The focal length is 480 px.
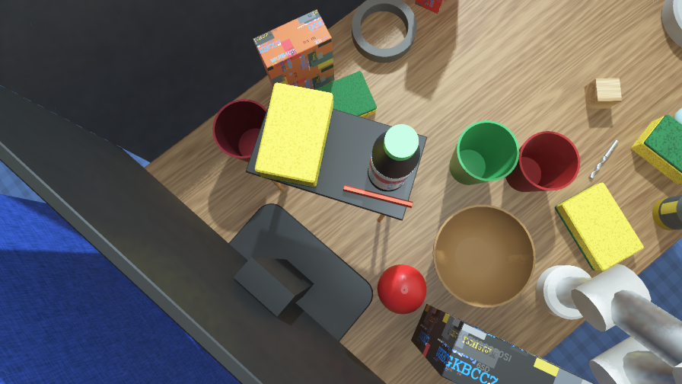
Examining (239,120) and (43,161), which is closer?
(43,161)

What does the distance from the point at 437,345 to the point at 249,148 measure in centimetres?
40.5

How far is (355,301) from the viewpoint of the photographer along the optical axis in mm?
712

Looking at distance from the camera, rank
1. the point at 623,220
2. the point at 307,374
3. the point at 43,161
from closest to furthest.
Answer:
the point at 43,161, the point at 307,374, the point at 623,220

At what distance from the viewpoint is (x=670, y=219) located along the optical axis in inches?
27.45

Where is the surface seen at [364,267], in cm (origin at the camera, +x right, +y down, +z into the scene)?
(3.6, 11.4, 72.9)

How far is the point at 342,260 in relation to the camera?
722 mm

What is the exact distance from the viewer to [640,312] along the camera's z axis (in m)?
0.526

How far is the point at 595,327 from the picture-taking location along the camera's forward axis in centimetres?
58.9

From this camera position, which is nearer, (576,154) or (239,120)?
(576,154)

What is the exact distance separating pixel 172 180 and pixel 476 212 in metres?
0.464

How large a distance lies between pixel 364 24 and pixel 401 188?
34.8cm

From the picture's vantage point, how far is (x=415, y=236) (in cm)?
73.5

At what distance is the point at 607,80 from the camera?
730 millimetres

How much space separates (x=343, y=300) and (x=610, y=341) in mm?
1185

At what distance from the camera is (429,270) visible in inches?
28.63

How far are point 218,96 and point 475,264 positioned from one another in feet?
2.263

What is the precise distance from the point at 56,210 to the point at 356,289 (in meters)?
0.490

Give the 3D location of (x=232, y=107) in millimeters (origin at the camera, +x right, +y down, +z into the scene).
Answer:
(-152, -118, 678)

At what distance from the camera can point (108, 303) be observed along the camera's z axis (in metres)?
0.627

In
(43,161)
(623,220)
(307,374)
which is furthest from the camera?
(623,220)

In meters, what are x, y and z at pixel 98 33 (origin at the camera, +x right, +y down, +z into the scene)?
(-0.346, -0.227, 0.690)
